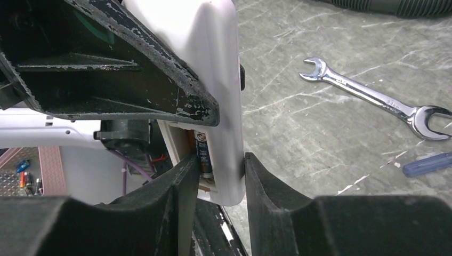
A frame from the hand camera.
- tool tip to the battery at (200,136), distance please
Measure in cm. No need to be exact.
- About 3 cm.
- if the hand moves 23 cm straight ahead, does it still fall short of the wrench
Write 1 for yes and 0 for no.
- 0
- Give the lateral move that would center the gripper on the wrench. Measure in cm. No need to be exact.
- Right 26 cm.
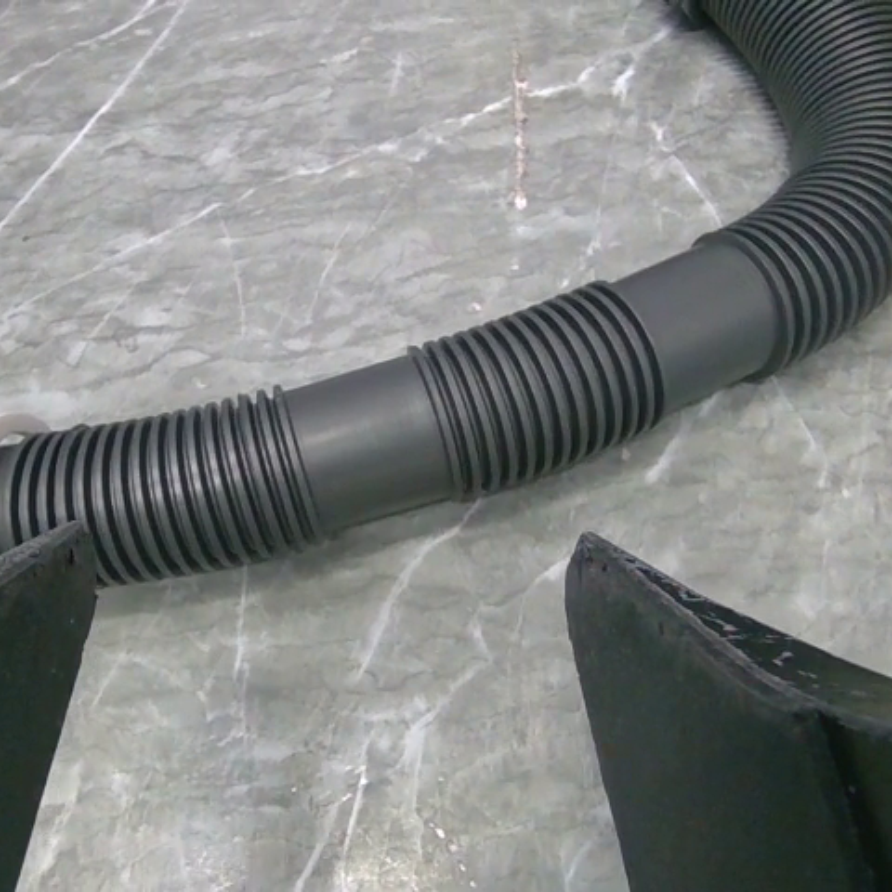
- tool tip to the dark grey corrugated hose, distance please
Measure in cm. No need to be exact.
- About 7 cm.
